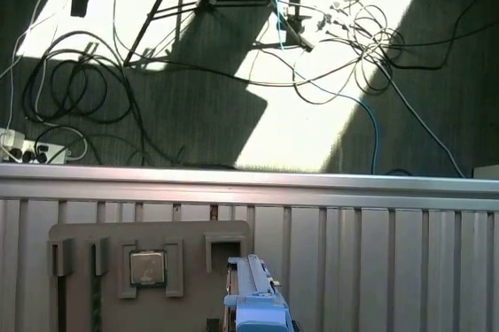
the square silver processor chip at x=147, y=263 width across:
0.034m
the grey plastic holder tray at x=109, y=320 z-depth:
0.359m
the square silver processor chip at x=147, y=263 z distance from camera:
0.352m
